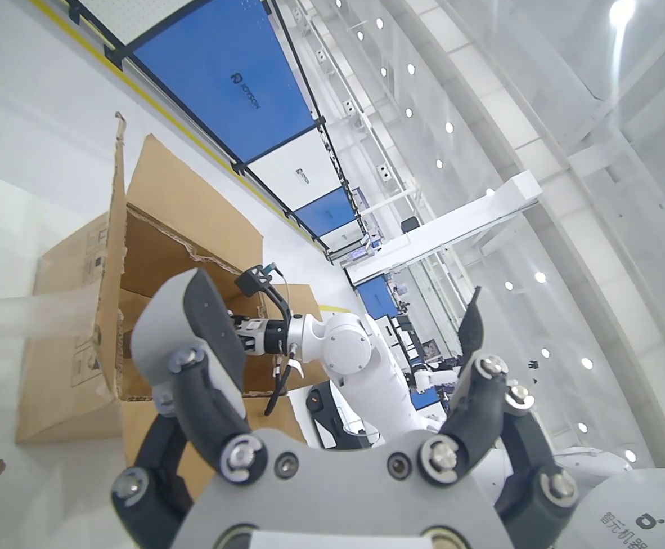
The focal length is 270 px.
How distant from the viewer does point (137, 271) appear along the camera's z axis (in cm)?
43.4

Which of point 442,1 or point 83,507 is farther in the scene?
point 442,1

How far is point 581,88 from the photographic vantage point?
5879 mm

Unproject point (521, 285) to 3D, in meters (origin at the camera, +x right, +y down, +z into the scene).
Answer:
(6.213, 0.371, 8.443)

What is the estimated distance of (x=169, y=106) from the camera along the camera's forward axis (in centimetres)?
216.0

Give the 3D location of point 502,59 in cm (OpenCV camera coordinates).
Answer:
(486.0, -619.8, 714.5)

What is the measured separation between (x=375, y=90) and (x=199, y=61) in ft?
28.965

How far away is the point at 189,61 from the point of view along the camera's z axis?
6.327 feet

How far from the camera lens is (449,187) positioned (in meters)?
8.635

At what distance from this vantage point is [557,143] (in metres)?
6.752

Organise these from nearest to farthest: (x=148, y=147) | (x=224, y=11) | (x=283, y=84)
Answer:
(x=148, y=147)
(x=224, y=11)
(x=283, y=84)

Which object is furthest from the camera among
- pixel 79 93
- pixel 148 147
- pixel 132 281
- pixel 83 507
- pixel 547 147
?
pixel 547 147

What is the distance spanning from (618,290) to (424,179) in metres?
6.123

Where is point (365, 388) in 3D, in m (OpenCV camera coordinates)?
(0.054, 0.181, 0.423)

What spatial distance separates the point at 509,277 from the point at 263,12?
9390 millimetres

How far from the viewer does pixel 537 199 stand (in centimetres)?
693.0

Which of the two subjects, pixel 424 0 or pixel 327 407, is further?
pixel 424 0

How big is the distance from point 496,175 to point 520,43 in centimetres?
350.3

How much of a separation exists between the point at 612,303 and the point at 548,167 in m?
3.920

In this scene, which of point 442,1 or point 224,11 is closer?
point 224,11

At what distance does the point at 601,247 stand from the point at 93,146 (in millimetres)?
9586

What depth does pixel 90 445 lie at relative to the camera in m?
0.313

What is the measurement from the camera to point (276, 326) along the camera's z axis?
43.0 cm
